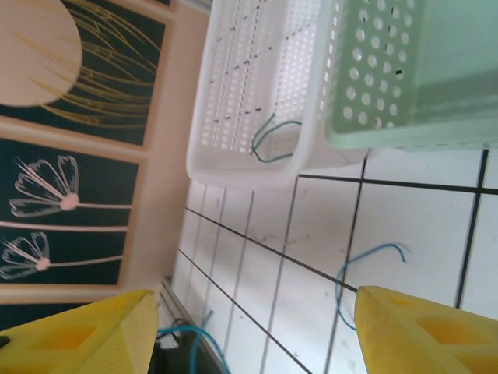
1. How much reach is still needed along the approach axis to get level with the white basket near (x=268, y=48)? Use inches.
Approx. 17.2 in
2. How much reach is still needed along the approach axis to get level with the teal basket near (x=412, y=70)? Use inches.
Approx. 8.1 in
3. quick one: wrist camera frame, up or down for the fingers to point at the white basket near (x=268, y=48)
Up
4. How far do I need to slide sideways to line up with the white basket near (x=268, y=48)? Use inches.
Right: 1.0 in
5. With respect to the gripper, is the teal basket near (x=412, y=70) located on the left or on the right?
Right
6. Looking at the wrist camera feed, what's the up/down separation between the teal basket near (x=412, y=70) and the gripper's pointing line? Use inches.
Up: 1.9 in
